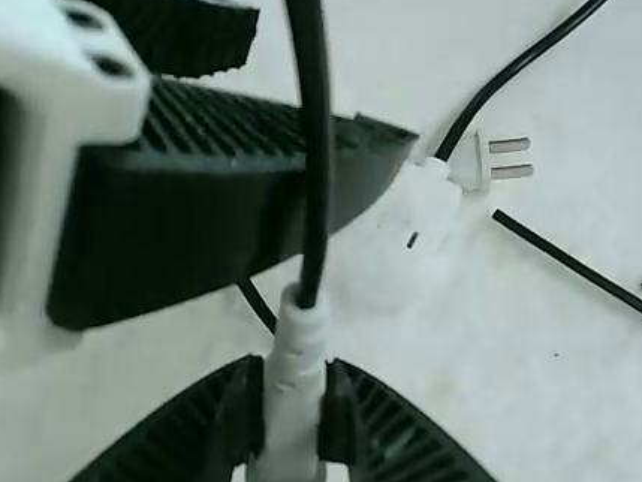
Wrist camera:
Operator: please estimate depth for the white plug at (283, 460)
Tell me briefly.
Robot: Seen from the camera, the white plug at (283, 460) lies at a depth of 12.5 centimetres.
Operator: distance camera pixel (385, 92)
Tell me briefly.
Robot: Relative to the camera, pixel (385, 92) sits at a depth of 28.5 centimetres.
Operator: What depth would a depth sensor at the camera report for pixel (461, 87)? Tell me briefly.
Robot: Relative to the camera, pixel (461, 87) sits at a depth of 28.6 centimetres.
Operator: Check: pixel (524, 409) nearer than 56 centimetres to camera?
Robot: Yes
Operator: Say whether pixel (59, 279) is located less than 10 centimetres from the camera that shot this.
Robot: Yes
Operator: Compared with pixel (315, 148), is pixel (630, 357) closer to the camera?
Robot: No
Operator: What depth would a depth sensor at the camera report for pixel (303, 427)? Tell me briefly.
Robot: Measured from the camera, pixel (303, 427) is 12.3 centimetres away.
